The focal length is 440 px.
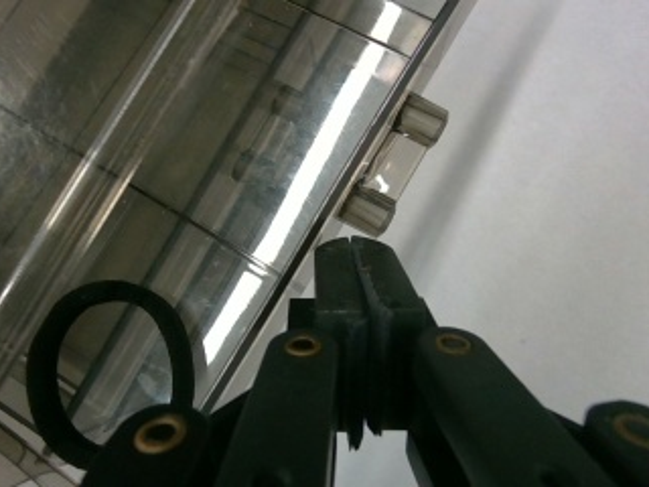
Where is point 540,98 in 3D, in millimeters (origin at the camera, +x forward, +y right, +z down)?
(195, 95, -64)

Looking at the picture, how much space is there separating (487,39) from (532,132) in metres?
0.049

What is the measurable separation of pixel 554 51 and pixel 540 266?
0.322ft

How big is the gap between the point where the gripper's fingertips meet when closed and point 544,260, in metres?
0.108

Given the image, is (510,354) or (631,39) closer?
(510,354)

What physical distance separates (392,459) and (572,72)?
183 millimetres

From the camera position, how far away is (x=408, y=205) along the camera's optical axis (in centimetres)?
19.1

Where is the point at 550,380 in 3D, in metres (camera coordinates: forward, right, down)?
(0.174, 0.089, 0.054)

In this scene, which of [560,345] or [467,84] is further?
[467,84]

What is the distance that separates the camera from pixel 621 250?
0.595ft

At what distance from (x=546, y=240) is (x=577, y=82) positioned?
73 millimetres

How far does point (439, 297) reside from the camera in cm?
18.3

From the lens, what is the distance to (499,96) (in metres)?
0.197

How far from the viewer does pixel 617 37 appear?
19.8cm

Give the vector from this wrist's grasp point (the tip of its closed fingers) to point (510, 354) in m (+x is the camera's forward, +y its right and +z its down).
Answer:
(0.063, 0.067, 0.037)

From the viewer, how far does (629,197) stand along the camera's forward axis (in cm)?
18.5

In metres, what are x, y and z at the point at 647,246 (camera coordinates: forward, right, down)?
(0.181, 0.131, 0.001)

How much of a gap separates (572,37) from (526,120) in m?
0.046

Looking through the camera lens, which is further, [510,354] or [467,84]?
[467,84]

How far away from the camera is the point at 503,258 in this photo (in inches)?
7.24

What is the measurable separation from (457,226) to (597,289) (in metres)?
0.060

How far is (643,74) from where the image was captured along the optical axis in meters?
0.194

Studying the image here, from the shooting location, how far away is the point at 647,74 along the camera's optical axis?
0.194 m

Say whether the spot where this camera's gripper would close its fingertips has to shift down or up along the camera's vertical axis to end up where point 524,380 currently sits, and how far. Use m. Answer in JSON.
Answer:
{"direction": "down", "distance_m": 0.047}
